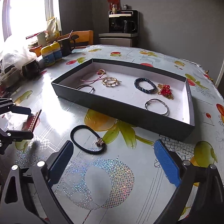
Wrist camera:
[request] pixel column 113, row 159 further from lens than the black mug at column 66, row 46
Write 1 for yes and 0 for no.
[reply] 0
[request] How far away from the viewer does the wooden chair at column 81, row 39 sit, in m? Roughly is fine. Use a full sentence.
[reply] The range from the camera to the wooden chair at column 81, row 39 is 0.72 metres.
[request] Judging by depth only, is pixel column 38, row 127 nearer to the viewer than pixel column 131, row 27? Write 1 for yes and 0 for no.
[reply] 1
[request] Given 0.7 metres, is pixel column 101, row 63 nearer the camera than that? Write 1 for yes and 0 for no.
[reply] 1
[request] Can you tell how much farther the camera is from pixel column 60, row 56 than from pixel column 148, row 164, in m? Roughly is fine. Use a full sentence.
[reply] The depth of pixel column 60, row 56 minus the depth of pixel column 148, row 164 comes out to 0.36 metres.
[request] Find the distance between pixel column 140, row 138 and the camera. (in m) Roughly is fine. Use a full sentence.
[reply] Looking through the camera, pixel column 140, row 138 is about 0.15 metres away.
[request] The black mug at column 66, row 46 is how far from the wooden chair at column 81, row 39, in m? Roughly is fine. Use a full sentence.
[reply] Taking depth into account, the wooden chair at column 81, row 39 and the black mug at column 66, row 46 are 0.29 metres apart.
